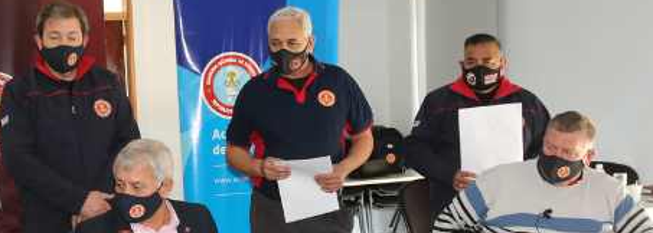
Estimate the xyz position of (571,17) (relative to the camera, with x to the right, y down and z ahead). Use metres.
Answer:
(1.82, -0.73, 7.20)

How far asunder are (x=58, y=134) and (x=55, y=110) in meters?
0.10

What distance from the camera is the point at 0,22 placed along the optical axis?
5924 millimetres

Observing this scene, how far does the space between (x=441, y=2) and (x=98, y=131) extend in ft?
16.5

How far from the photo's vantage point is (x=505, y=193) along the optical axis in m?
3.38

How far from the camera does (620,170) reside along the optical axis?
654cm

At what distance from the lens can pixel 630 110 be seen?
675 centimetres

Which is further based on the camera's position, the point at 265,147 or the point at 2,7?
the point at 2,7

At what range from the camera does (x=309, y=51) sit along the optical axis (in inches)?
150

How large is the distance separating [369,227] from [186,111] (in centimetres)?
277

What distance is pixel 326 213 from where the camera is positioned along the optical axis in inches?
149

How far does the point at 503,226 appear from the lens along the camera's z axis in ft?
11.1

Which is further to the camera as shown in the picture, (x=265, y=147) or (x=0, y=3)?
(x=0, y=3)

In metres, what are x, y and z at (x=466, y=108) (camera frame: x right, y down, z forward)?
(0.62, -0.03, 4.22)

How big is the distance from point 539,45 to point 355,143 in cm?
383

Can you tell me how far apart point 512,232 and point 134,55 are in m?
3.88

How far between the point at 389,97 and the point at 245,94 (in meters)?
4.18

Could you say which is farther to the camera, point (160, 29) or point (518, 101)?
point (160, 29)

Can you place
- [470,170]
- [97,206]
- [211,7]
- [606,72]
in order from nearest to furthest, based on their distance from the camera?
[97,206]
[470,170]
[211,7]
[606,72]

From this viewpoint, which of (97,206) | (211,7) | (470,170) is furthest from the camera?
(211,7)

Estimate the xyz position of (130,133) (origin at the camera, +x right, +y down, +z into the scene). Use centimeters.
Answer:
(-79, 7, 370)

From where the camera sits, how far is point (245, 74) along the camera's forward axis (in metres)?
5.99

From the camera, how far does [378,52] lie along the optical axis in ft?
25.6
